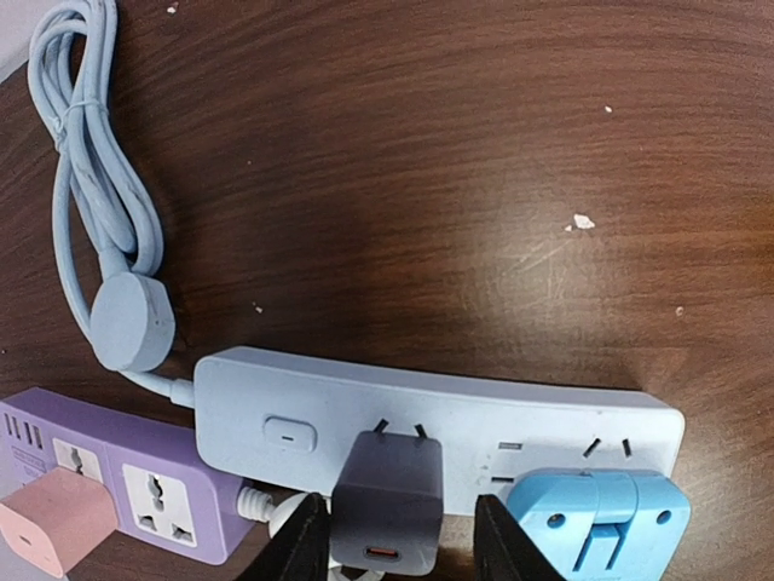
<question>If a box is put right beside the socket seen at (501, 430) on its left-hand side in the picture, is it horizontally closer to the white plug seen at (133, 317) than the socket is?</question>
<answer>yes</answer>
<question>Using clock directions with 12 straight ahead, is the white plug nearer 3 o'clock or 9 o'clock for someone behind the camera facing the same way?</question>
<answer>9 o'clock</answer>
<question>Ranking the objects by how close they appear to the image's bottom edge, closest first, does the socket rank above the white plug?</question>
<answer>yes</answer>
